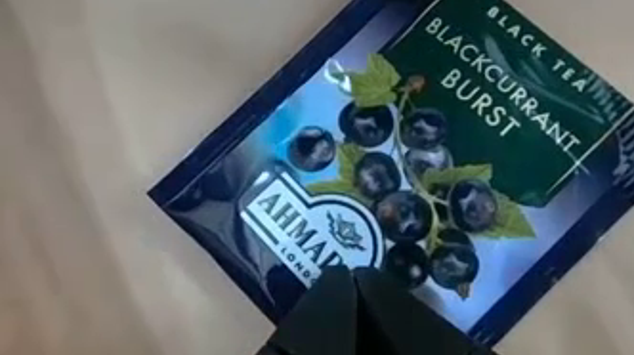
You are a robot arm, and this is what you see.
i need the depth for the point at 436,151
Options: 396 millimeters | 208 millimeters | 57 millimeters | 109 millimeters
109 millimeters
The point at 184,10 is how far from the camera?
Options: 62 millimeters | 127 millimeters | 30 millimeters
127 millimeters
For this image, determine the depth of the point at 575,39.
Options: 29 millimeters | 111 millimeters | 14 millimeters | 56 millimeters
111 millimeters
Camera-to-point at 249,352 range?
Options: 107 millimeters | 26 millimeters | 42 millimeters | 67 millimeters
107 millimeters
Is the point at 510,208 more than 48 millimeters from where the picture was taken?
Options: Yes | No
Yes
The point at 480,88 — depth?
Options: 111 millimeters | 204 millimeters | 690 millimeters | 375 millimeters
111 millimeters
How long would a straight line from the point at 207,291 to the point at 510,208 be?
Options: 210 millimeters | 54 millimeters | 107 millimeters | 413 millimeters
54 millimeters
Depth estimate for the point at 207,291, please.
Options: 110 millimeters | 183 millimeters
110 millimeters
